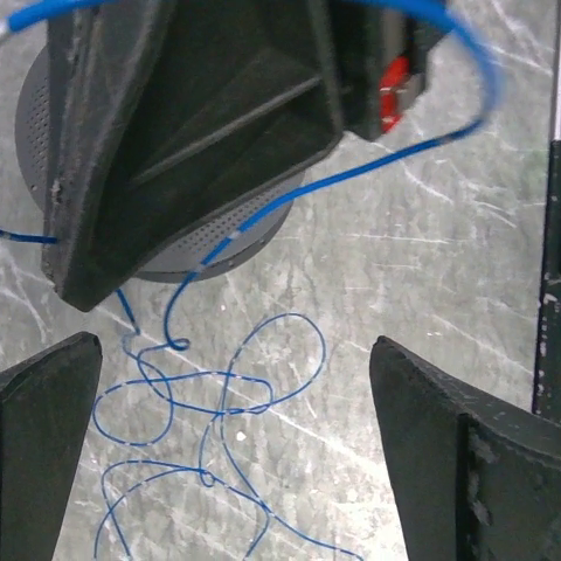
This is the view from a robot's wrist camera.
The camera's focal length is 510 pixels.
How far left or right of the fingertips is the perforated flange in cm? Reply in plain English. Seen from the wrist camera, the perforated flange is offset from the fingertips by 4.5 cm to the left.
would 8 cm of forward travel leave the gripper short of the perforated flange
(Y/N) Y
